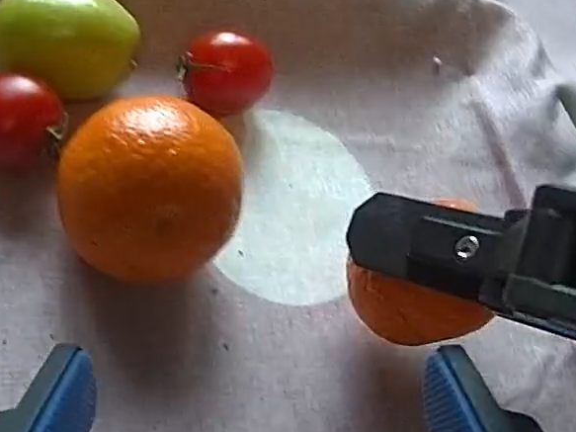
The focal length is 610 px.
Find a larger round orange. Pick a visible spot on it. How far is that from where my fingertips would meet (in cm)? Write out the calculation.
Where the fingertips would meet: at (268, 360), depth ~ 13.1 cm
Larger round orange: at (151, 189), depth ~ 13.0 cm
Forward = object depth - fingertip depth = 13.0 - 13.1 = -0.1 cm
Right of the fingertips ~ -2.5 cm
Down from the fingertips ~ -3.8 cm
Distance = sqrt(forward**2 + right**2 + down**2) = sqrt((-0.1)**2 + (-2.5)**2 + (-3.8)**2) = 4.5 cm
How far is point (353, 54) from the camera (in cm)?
22.3
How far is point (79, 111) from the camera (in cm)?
17.6
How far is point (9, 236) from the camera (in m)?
0.149
